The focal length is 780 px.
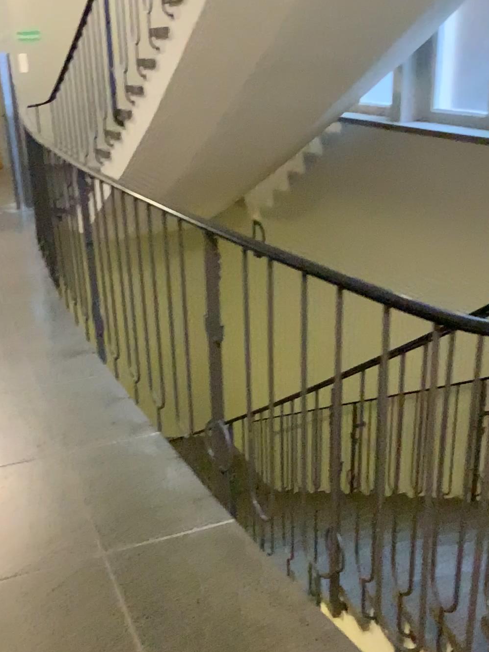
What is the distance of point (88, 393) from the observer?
11.1ft

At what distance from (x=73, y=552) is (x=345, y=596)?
1191 mm

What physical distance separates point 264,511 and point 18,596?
1666 mm

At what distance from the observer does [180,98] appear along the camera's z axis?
4.74m

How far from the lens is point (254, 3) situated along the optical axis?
386cm

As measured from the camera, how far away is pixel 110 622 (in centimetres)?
200

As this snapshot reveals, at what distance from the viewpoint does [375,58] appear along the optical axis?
465 cm

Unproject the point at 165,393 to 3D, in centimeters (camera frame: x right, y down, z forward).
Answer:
(-29, 25, 281)

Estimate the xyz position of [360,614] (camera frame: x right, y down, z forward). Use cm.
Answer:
(41, 103, 276)

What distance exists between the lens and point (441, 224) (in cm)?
504

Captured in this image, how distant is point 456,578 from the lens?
183cm

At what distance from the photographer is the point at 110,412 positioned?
10.5 feet

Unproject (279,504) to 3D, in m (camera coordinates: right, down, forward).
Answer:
(0.16, 0.82, 3.55)

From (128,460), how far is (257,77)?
8.55 feet

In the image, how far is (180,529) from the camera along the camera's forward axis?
7.83ft
